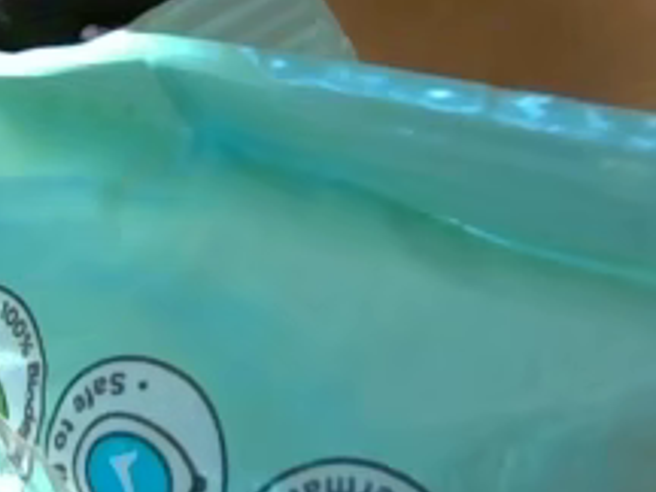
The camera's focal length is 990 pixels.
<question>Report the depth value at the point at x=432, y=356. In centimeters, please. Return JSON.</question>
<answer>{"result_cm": 7}</answer>
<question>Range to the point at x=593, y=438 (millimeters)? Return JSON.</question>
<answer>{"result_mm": 67}</answer>
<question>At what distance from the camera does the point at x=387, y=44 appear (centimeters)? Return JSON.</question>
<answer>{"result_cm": 49}</answer>
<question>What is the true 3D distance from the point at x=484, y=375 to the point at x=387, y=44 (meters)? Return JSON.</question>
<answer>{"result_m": 0.44}</answer>
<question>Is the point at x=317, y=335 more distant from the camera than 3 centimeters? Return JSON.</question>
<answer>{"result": true}</answer>
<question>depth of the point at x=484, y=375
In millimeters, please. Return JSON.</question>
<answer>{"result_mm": 68}</answer>
